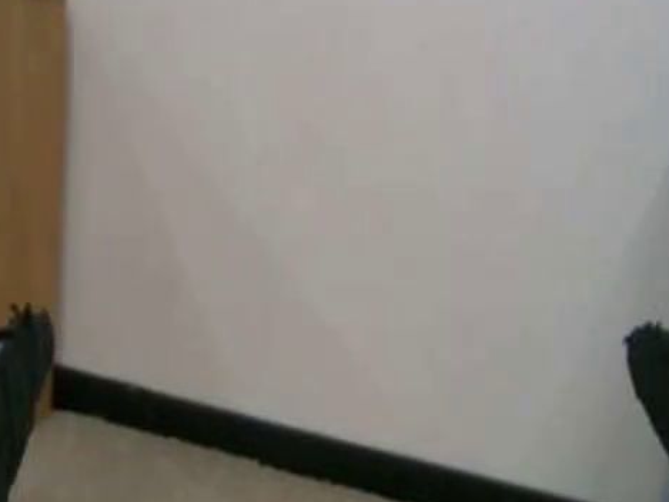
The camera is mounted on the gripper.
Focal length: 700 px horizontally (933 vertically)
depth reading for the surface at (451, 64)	884 millimetres.
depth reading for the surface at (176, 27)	921 millimetres.
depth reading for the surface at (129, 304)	958 millimetres.
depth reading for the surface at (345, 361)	929 millimetres.
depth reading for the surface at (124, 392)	961 millimetres.
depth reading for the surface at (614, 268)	880 millimetres.
